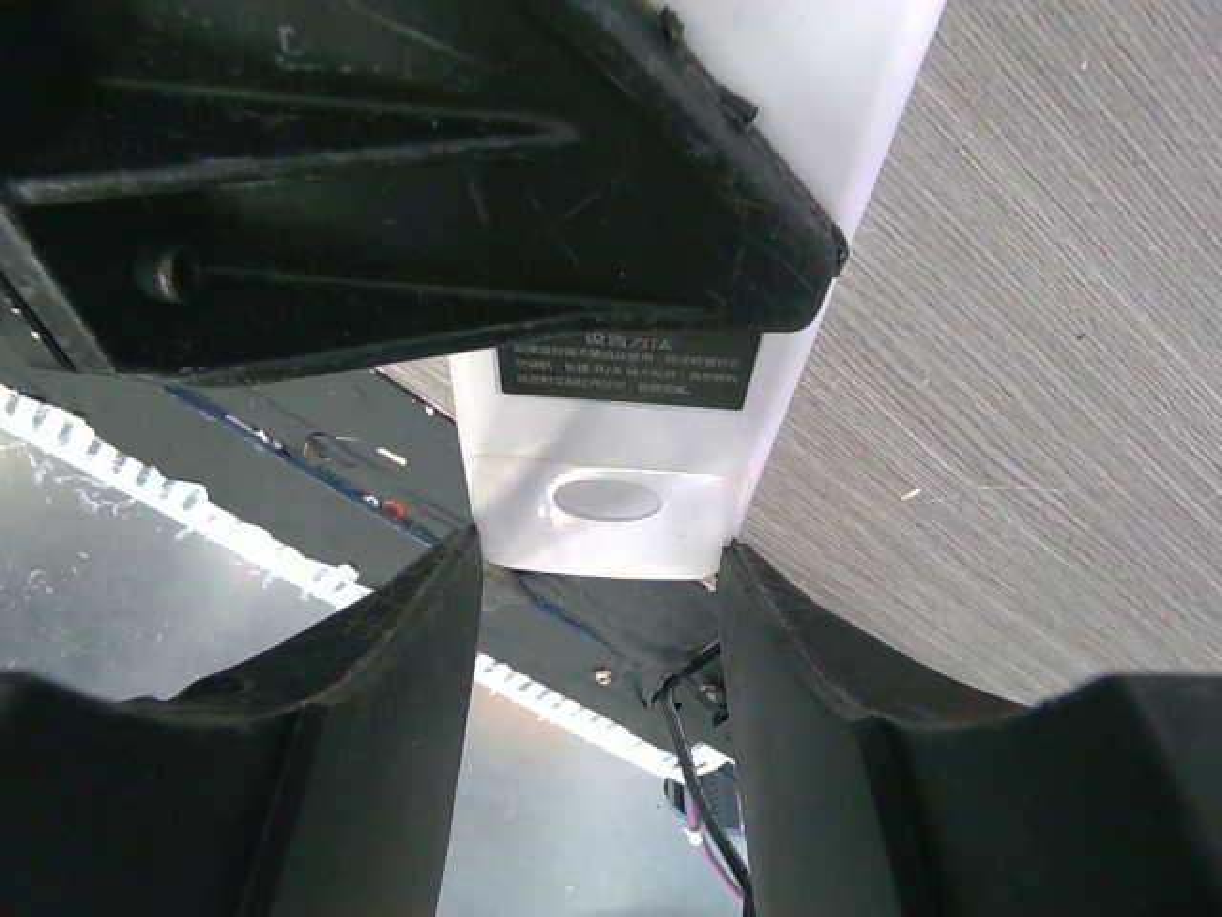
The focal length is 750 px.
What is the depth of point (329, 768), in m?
0.064
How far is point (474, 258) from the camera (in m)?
0.079
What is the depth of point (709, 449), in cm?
12.2
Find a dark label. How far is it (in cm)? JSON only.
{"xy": [684, 371], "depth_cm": 10.8}
